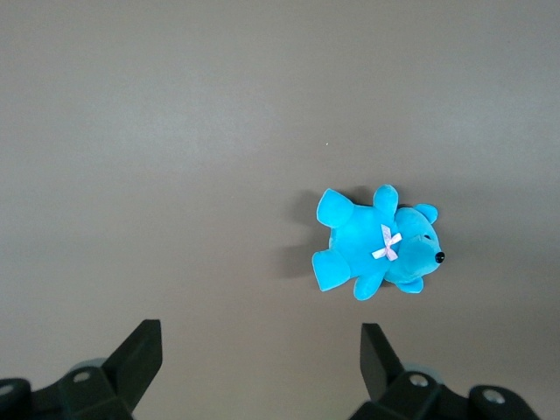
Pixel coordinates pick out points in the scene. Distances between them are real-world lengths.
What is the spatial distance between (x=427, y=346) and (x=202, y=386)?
1.319ft

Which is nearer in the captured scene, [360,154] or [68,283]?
[360,154]

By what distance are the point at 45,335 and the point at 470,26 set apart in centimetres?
86.1

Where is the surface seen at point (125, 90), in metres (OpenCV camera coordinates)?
(-0.244, -0.193, 0.525)

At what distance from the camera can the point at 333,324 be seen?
57.5 cm

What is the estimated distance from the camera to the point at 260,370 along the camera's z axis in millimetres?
599

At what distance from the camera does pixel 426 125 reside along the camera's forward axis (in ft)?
1.669

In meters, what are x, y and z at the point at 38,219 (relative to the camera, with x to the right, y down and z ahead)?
(-0.411, 0.008, 0.570)

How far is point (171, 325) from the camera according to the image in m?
0.607

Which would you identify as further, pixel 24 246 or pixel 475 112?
pixel 24 246

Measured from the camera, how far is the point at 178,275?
1.887 feet

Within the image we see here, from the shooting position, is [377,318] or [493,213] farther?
[377,318]

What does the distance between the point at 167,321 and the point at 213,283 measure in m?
0.125

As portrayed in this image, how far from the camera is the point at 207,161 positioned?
0.537m

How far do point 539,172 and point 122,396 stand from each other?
0.610m

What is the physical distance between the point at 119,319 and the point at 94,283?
3.10 inches

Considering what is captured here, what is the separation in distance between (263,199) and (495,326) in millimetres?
436

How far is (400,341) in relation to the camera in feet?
1.947

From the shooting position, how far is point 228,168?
53.8 centimetres

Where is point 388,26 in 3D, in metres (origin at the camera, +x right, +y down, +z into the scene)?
(0.154, -0.272, 0.488)

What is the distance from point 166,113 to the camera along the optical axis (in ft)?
1.730
